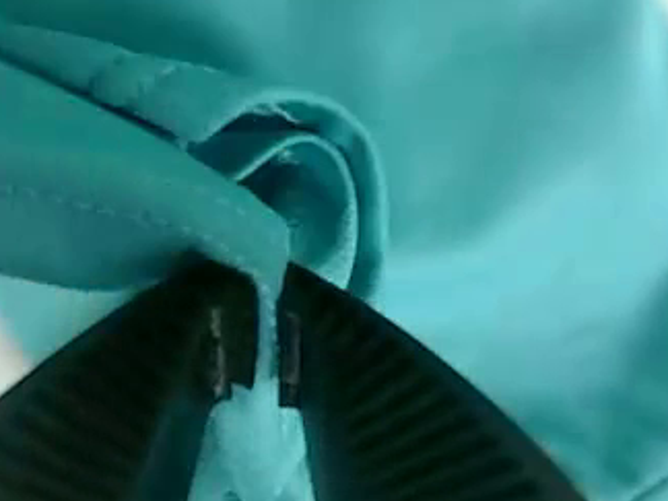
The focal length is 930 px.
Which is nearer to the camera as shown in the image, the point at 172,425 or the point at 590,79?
the point at 172,425

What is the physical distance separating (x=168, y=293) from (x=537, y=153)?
2.68 inches

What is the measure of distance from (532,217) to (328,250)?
1.40 inches

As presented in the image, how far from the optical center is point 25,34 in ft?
0.442

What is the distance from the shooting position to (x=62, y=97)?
0.136 m

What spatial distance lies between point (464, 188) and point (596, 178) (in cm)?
2.3

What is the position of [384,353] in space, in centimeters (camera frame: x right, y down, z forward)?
(0.6, 1.2, 11.1)

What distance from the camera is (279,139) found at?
0.462 feet

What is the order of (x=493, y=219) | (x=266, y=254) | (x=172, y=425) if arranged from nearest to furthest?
(x=172, y=425) → (x=266, y=254) → (x=493, y=219)

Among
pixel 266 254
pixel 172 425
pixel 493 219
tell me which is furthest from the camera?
pixel 493 219

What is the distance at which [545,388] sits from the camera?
0.173m

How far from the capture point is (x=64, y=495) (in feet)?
0.290

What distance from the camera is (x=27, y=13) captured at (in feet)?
0.454

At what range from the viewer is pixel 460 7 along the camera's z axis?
14.8 cm

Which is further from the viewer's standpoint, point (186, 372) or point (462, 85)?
point (462, 85)

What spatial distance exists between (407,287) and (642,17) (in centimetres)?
5.9

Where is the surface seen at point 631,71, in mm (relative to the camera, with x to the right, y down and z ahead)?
(49, -30, 153)

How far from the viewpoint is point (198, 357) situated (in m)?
0.114

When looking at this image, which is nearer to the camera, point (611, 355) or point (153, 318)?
point (153, 318)

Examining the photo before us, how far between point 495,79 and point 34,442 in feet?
0.308

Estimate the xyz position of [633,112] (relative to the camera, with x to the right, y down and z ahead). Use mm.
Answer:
(50, -23, 156)

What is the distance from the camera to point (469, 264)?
15.9cm

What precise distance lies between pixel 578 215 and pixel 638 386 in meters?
0.035
